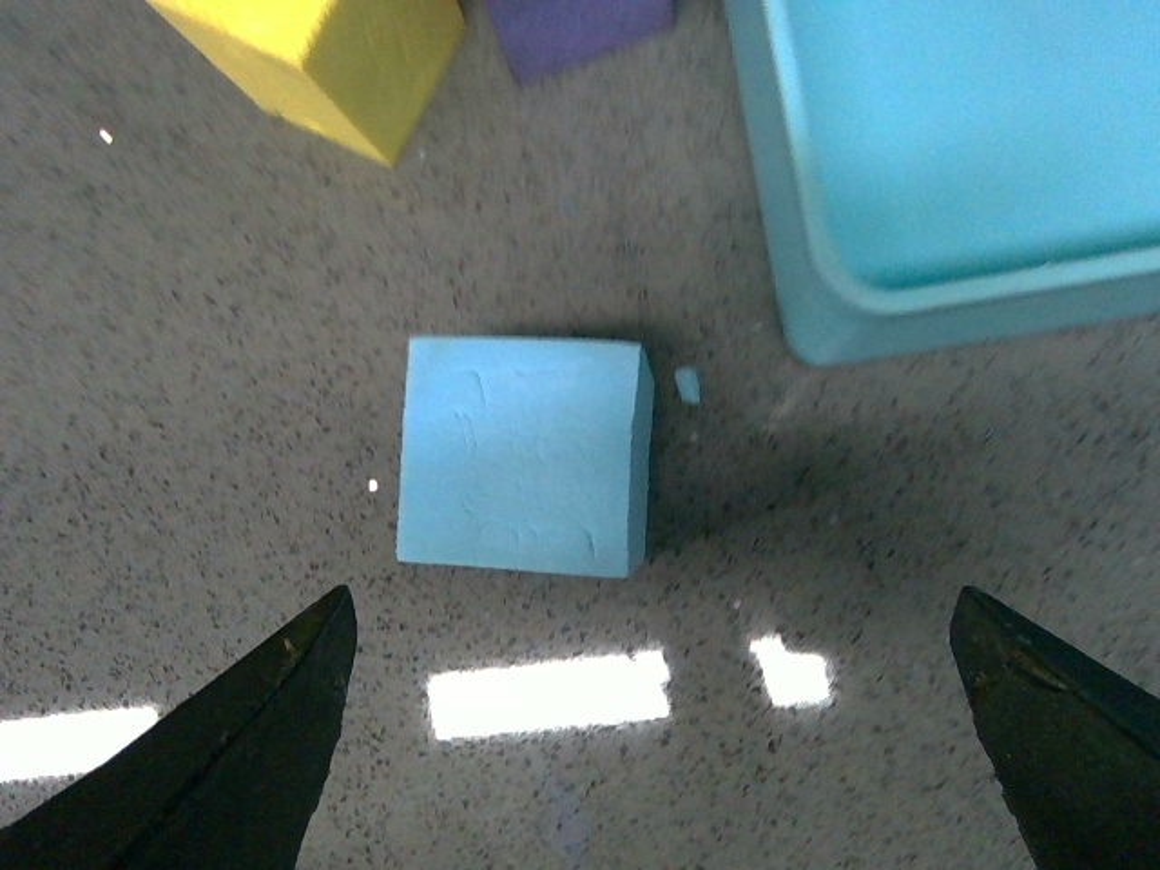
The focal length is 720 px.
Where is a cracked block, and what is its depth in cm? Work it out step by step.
Position in the image: (526, 430)
Opposite edges: (519, 570), (532, 339)
Apparent size = √((532 − 519)² + (570 − 339)²) = 231 px
True size ≈ 5.8 cm
Depth = focal length × true size ÷ apparent size = 720 × 5.8 ÷ 231 = 18.1 cm
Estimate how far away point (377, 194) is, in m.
0.255
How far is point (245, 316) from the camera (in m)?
0.259
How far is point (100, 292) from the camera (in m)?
0.269
